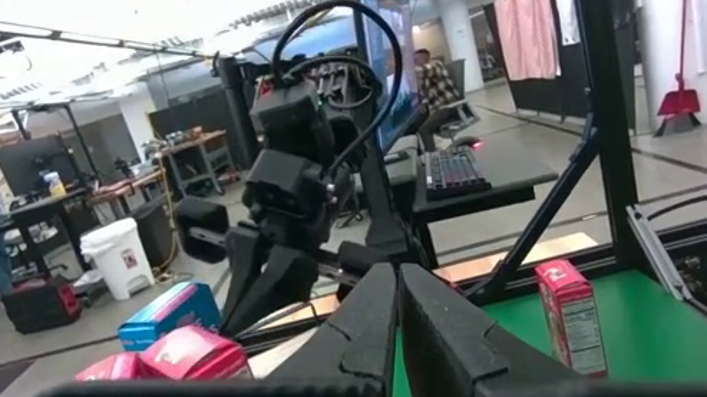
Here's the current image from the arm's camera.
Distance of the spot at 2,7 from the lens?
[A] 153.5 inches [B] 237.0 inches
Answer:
[A] 153.5 inches
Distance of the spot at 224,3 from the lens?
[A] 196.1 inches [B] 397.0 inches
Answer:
[A] 196.1 inches
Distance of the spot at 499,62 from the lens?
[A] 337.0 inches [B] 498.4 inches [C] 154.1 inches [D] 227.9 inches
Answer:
[D] 227.9 inches
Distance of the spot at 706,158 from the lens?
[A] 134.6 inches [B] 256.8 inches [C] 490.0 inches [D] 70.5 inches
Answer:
[A] 134.6 inches
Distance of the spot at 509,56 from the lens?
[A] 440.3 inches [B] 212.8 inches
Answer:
[B] 212.8 inches
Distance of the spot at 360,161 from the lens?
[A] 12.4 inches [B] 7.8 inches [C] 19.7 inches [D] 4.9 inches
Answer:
[C] 19.7 inches
